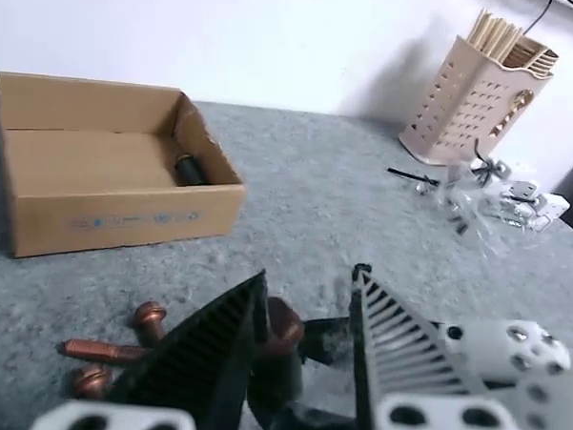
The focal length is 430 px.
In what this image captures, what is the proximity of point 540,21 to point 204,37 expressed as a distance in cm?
51.5

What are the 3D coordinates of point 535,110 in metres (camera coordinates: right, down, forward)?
(0.453, -0.191, 0.780)

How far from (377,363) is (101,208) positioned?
22.8cm

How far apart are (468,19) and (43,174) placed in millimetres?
600

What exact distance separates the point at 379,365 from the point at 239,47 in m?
0.47

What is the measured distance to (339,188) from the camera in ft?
1.57

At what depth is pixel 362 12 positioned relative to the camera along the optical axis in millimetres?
545

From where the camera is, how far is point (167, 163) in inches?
16.05

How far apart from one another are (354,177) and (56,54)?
0.33m

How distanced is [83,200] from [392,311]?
0.22 meters

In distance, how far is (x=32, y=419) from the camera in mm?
213

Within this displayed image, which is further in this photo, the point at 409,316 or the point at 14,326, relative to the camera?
the point at 14,326

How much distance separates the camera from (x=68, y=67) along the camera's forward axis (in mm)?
431

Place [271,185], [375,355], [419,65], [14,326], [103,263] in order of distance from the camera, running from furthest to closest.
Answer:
[419,65], [271,185], [103,263], [14,326], [375,355]

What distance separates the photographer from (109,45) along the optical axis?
1.425 ft

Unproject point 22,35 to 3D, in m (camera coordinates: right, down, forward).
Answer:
(-0.239, -0.162, 0.394)

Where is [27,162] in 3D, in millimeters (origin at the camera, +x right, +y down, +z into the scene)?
(-203, -41, 343)

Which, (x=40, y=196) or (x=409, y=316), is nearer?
(x=409, y=316)

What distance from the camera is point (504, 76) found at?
0.56 m

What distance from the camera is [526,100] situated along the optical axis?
61.2 centimetres

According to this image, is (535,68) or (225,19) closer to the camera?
(225,19)

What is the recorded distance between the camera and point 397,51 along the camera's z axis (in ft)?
2.00

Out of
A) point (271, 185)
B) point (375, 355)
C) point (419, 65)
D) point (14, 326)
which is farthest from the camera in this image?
point (419, 65)
